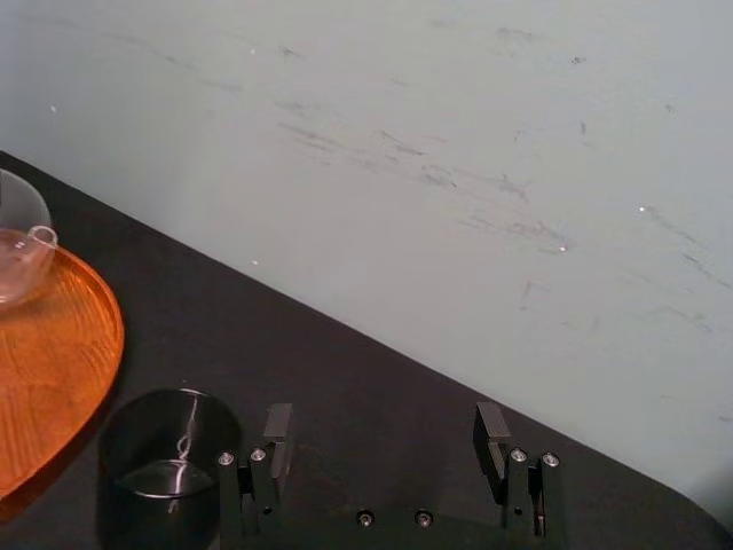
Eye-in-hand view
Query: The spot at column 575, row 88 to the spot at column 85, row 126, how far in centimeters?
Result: Roughly 49.4 centimetres
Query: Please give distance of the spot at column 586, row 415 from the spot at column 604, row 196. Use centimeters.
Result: Roughly 19.4 centimetres
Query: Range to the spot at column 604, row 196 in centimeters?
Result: Roughly 33.9 centimetres
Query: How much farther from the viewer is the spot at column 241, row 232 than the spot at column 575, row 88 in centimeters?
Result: Roughly 14.2 centimetres
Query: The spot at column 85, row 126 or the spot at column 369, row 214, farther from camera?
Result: The spot at column 85, row 126
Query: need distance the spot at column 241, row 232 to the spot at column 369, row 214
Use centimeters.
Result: Roughly 14.4 centimetres
